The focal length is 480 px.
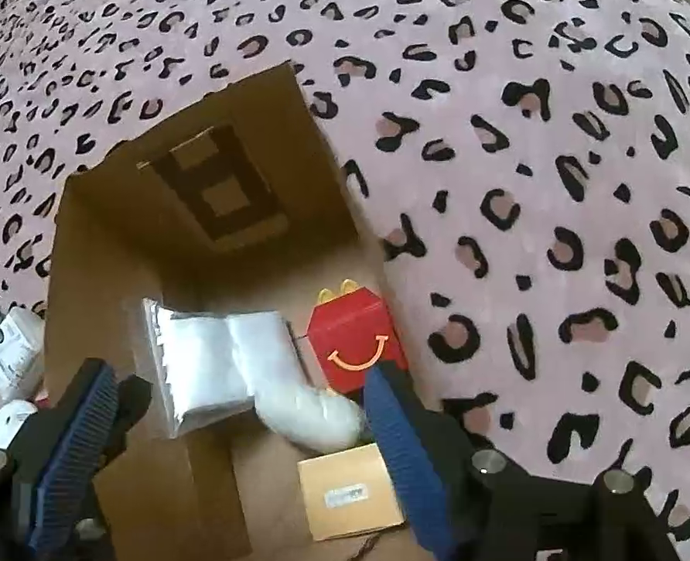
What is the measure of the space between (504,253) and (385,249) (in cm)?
8.8

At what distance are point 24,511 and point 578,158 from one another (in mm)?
394

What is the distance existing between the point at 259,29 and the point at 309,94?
14.2cm

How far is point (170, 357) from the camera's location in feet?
0.88

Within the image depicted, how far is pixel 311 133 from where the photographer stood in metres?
0.27

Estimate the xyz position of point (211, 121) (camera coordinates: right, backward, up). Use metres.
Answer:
(-0.069, -0.236, 0.085)

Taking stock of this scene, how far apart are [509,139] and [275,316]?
22.8 cm

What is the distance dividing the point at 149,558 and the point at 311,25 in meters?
0.49

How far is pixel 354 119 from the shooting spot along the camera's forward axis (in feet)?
1.27

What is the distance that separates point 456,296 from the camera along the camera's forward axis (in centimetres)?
32.9

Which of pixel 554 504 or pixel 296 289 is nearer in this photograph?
pixel 554 504

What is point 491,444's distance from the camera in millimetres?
290

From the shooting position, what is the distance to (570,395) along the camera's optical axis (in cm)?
28.9

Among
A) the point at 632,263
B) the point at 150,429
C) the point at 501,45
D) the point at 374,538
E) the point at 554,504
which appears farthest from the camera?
the point at 501,45

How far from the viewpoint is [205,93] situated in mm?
450

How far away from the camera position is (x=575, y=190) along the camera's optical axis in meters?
0.33

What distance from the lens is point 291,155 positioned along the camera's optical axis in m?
0.28

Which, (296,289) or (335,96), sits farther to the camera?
(335,96)

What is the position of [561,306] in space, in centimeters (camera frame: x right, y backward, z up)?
(15.4, -31.1, -2.0)

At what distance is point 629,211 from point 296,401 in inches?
11.13

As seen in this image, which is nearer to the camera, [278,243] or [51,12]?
[278,243]

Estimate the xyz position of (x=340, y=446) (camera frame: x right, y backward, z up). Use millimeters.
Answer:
(1, -258, -93)

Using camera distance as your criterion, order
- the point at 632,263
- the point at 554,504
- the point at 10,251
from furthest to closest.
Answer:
the point at 10,251
the point at 632,263
the point at 554,504
